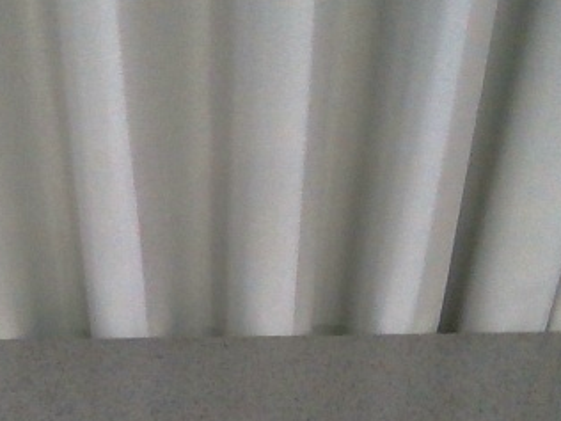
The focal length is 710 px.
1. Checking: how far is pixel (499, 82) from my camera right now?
About 623 millimetres
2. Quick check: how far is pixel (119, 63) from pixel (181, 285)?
About 231 millimetres
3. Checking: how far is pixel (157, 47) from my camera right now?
About 563 millimetres
